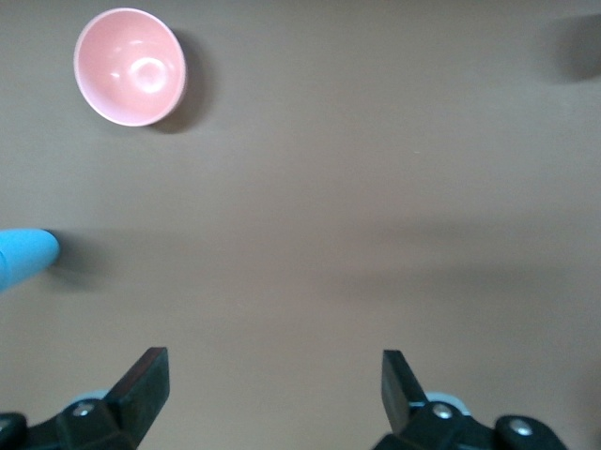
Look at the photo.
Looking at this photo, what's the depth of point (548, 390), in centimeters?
Maybe 55.4 cm.
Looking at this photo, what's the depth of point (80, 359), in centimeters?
Maybe 57.7 cm.
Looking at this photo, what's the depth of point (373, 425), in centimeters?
Maybe 57.8 cm.
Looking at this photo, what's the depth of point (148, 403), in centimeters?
Maybe 13.1 cm.
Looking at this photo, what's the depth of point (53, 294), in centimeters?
Maybe 55.8 cm.
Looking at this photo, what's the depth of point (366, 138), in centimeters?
Maybe 49.4 cm.
